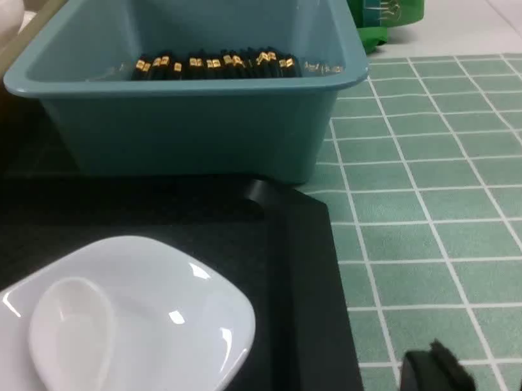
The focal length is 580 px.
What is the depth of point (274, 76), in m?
0.530
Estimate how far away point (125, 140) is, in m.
0.381
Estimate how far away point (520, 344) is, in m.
0.285
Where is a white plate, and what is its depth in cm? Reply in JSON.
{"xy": [145, 333], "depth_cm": 28.1}
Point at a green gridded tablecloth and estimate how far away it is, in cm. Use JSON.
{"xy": [485, 211], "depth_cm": 36.7}
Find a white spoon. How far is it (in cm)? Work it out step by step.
Pixel: (68, 345)
Edge pixels: (36, 368), (107, 368)
Apparent size = 107 − 36 = 71 px
Physical size ≈ 3.3 cm
Depth = focal length × physical size ÷ apparent size = 580 × 3.3 ÷ 71 = 27.0 cm
